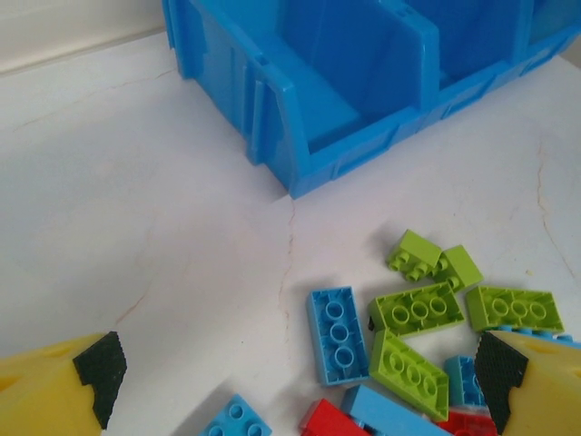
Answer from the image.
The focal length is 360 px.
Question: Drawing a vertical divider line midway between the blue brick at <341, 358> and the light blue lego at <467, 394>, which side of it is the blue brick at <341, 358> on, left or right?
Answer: Left.

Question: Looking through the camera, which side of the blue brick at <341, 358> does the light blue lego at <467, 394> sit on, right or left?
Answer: Right.

